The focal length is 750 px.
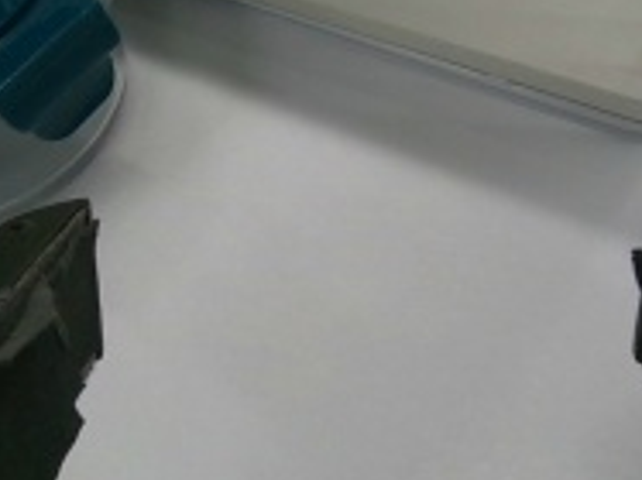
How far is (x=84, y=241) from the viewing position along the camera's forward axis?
9.4cm

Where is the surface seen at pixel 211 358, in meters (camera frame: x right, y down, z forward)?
(-0.034, 0.036, 0.230)

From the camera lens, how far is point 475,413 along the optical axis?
20.8 centimetres

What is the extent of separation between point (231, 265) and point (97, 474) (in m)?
0.076

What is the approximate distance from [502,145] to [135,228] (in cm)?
13.3

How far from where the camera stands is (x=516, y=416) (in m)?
0.205

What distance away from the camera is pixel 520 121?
264 millimetres

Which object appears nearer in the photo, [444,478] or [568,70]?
[444,478]

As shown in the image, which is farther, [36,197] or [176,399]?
[36,197]

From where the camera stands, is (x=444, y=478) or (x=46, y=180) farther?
(x=46, y=180)

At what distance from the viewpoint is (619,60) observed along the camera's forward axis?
0.835ft

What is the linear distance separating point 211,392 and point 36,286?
0.149 metres

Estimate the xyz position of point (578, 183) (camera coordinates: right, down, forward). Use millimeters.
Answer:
(84, -19, 246)

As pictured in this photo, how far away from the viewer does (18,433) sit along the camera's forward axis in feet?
0.246

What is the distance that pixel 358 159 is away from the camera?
26.7cm

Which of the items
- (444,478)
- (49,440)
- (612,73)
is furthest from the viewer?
(612,73)

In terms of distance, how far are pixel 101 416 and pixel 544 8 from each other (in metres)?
0.211

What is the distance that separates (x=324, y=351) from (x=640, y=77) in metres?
0.139

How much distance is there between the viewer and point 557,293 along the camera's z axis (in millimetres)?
224

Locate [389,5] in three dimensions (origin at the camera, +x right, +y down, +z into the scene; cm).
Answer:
(2.7, -9.3, 29.1)

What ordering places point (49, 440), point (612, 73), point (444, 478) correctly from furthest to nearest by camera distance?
point (612, 73) > point (444, 478) > point (49, 440)

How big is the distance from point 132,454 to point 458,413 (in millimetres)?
94

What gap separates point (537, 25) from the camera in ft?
0.889
